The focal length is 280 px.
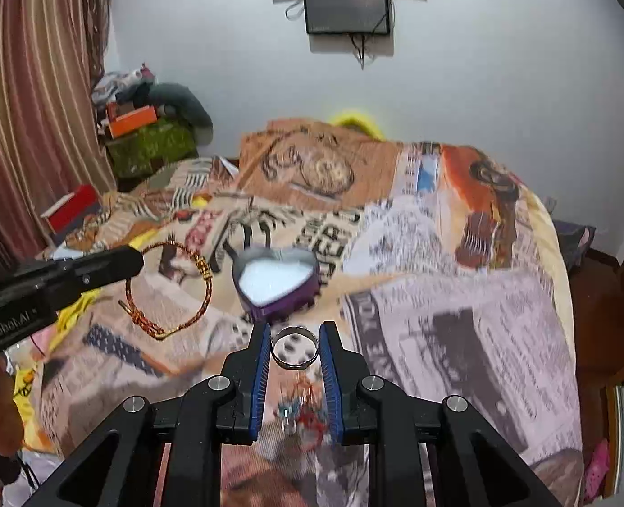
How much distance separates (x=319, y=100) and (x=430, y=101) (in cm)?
57.5

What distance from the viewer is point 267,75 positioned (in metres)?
1.284

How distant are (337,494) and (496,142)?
5.104ft

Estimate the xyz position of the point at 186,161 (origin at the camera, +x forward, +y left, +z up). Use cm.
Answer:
(107.5, 53.9, 40.5)

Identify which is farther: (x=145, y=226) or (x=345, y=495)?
(x=145, y=226)

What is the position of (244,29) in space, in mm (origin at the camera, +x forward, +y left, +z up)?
(1122, 336, 1227)

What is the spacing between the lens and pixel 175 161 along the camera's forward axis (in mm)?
1522

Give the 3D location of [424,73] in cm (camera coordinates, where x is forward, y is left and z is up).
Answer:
(105.3, -55.5, 86.2)

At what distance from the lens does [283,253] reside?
1.094 ft

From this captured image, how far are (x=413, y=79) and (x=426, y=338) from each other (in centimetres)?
131.4

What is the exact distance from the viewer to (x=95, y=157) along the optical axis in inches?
50.89

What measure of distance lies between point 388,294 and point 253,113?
1525mm

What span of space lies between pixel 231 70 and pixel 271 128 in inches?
39.93

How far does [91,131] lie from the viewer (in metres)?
1.214

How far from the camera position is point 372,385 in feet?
0.249

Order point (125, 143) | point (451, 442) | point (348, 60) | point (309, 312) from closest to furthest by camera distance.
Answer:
point (451, 442) → point (309, 312) → point (348, 60) → point (125, 143)

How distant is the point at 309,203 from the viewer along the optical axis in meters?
0.583

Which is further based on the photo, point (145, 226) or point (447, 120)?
point (447, 120)

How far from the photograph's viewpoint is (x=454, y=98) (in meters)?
1.079

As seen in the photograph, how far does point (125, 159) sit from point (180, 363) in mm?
1656

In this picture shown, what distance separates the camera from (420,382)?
0.198 metres

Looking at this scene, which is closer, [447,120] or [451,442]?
[451,442]

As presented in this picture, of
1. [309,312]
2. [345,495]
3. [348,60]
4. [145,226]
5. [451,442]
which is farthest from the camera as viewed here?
[348,60]
